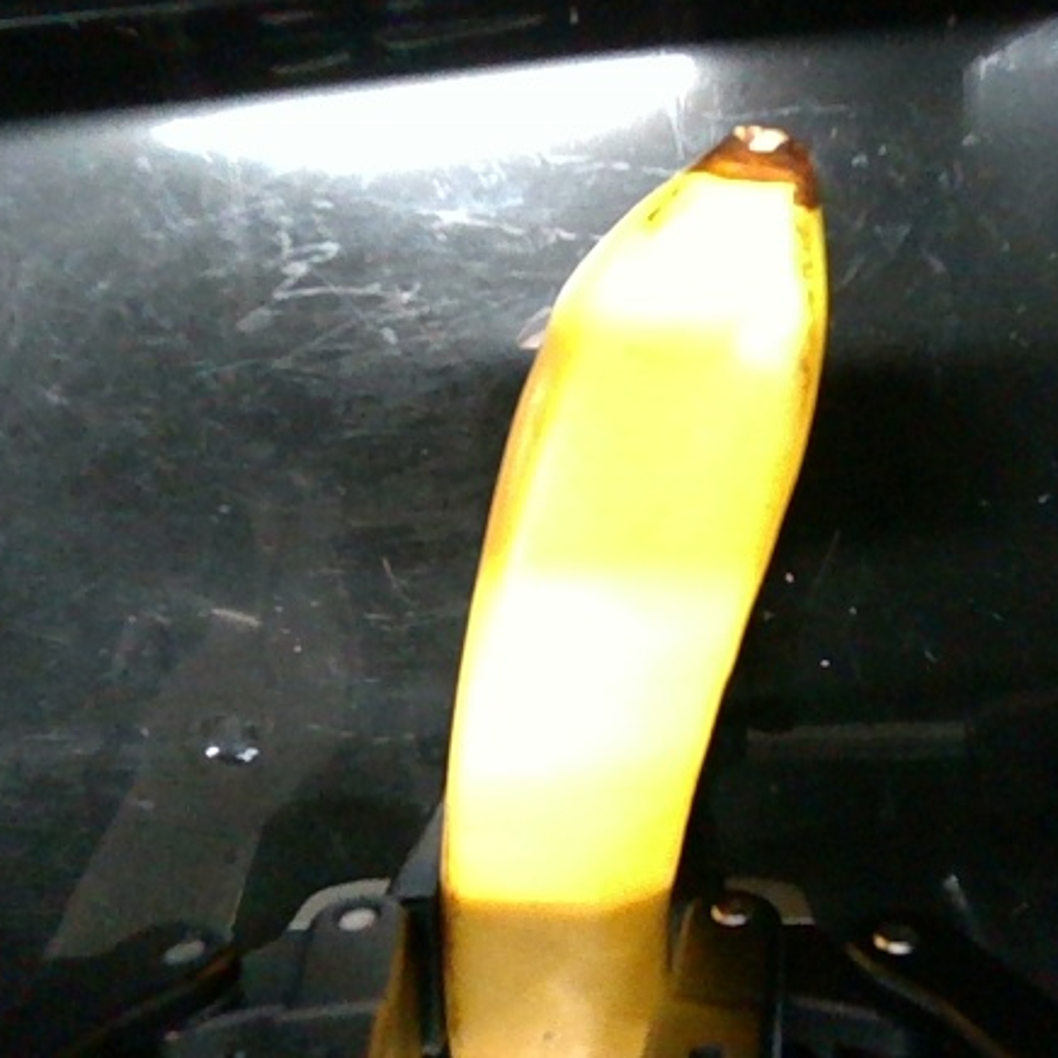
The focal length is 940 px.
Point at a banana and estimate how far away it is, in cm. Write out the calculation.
Location: (663, 416)
Edges: (482, 558), (742, 626)
Apparent size = sqrt((742 - 482)^2 + (626 - 558)^2) = 269 px
True size: about 3.3 cm
Distance = focal length * true size / apparent size = 940 * 3.3 / 269 = 11.5 cm
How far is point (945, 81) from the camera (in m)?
0.13
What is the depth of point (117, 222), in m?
0.13
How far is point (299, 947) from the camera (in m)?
0.12
